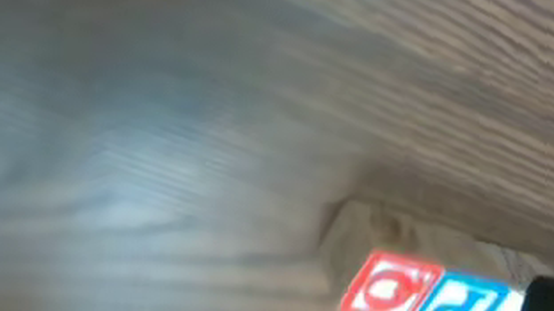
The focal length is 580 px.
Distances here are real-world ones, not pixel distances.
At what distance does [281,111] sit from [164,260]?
0.08 metres

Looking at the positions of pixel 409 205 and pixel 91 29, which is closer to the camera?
pixel 91 29

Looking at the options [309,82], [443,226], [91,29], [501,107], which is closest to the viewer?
[91,29]

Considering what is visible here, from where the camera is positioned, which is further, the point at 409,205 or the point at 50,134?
the point at 409,205

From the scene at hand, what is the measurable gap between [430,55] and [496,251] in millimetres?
96

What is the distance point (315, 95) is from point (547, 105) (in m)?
0.09

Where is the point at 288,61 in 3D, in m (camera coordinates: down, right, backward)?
(-0.031, 0.004, -0.192)

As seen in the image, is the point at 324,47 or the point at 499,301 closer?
the point at 324,47

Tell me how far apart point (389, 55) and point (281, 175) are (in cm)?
5.8

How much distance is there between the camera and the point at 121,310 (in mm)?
242

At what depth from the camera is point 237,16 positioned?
7.07 inches

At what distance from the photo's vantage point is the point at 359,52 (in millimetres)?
195

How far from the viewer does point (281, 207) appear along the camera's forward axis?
226 mm

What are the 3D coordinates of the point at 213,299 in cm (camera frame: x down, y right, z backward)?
(6.0, -2.7, -24.8)

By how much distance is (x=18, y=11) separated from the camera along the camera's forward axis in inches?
6.51

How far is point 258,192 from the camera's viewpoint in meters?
0.22

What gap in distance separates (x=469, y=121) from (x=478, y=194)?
0.04 metres

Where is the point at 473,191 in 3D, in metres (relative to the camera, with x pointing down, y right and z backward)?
(0.013, 0.076, -0.238)

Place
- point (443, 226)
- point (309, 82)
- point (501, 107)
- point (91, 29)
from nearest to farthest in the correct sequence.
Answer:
point (91, 29)
point (309, 82)
point (501, 107)
point (443, 226)

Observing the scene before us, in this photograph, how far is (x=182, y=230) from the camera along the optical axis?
0.22 metres

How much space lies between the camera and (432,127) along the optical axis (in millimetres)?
217

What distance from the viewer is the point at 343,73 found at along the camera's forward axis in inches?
7.79

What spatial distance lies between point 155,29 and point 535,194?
6.49 inches
